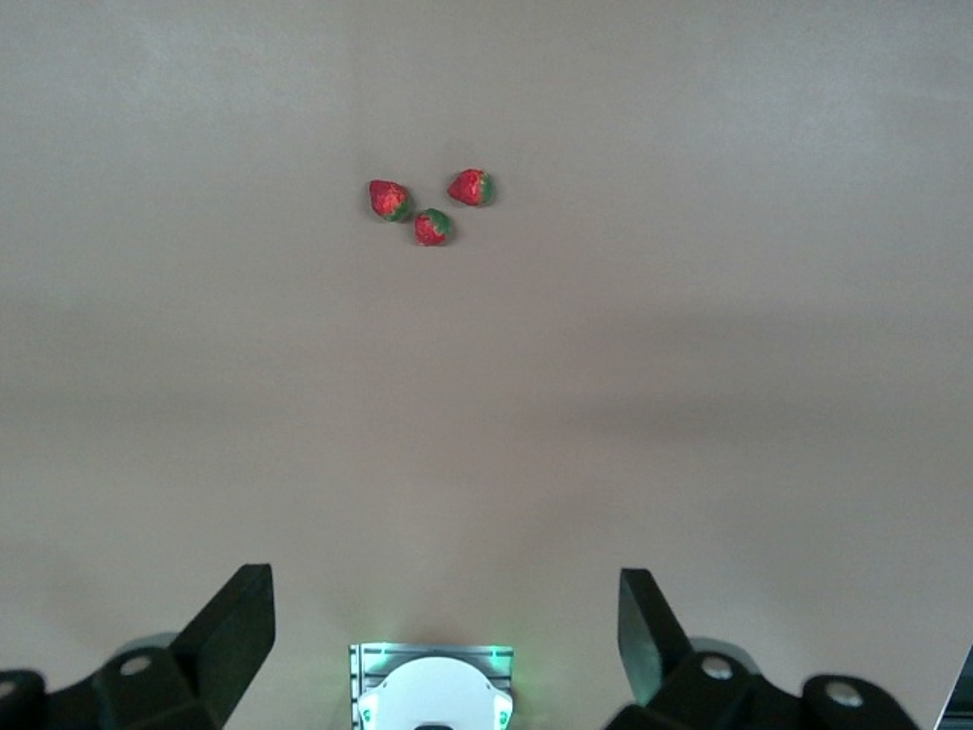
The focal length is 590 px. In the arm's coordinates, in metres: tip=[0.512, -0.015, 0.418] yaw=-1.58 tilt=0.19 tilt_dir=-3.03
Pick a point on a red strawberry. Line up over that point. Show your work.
Red strawberry: at (434, 227)
Where the gripper would land: (463, 298)
Offset right in the picture: about -0.026 m
Offset up in the picture: about 0.069 m
Picture right, in the arm's axes = (cos(yaw), sin(yaw)) = (cos(-1.58), sin(-1.58)) = (-0.009, -1.000)
Picture up, in the arm's axes = (-sin(yaw), cos(yaw)) = (1.000, -0.009)
Move = offset right * picture right + offset up * picture up = -0.026 * (-0.009, -1.000) + 0.069 * (1.000, -0.009) = (0.069, 0.025) m
New position = tip + move = (0.512, -0.015) + (0.069, 0.025) = (0.581, 0.010) m
Length of the move = sqrt(0.069^2 + 0.025^2) = 0.073 m
Lined up before moving (within 0.02 m)? 0.073 >= 0.02, so no
